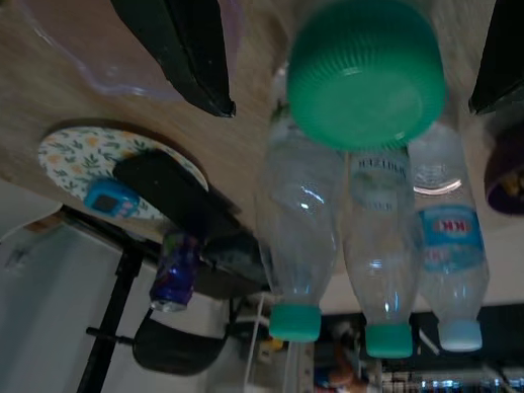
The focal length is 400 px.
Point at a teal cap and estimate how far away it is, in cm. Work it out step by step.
Location: (388, 339)
Endpoints: (366, 342), (412, 340)
Apparent span = √((412 − 366)² + (342 − 340)²) = 46 px
Real span ≈ 2.9 cm
Distance from the camera = focal length × real span ÷ apparent span = 400 × 2.9 ÷ 46 = 25.2 cm
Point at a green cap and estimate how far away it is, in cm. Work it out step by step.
Location: (293, 322)
Endpoints: (270, 321), (320, 325)
Apparent span = √((320 − 270)² + (325 − 321)²) = 50 px
Real span ≈ 2.9 cm
Distance from the camera = focal length × real span ÷ apparent span = 400 × 2.9 ÷ 50 = 23.2 cm
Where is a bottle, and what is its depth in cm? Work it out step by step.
Location: (381, 246)
Endpoints: (345, 258), (420, 251)
Apparent span = √((420 − 345)² + (258 − 251)²) = 75 px
Real span ≈ 5.3 cm
Distance from the camera = focal length × real span ÷ apparent span = 400 × 5.3 ÷ 75 = 28.3 cm
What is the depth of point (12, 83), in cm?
37.6
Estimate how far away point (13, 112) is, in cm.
40.9
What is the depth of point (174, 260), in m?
0.56
